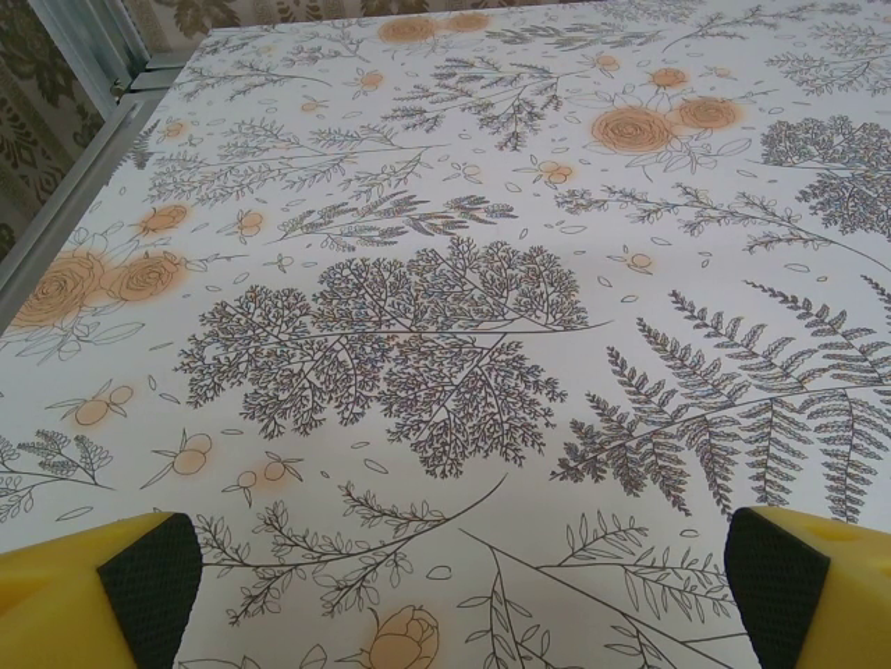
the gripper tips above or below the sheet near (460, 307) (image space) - below
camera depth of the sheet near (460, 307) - 21 cm
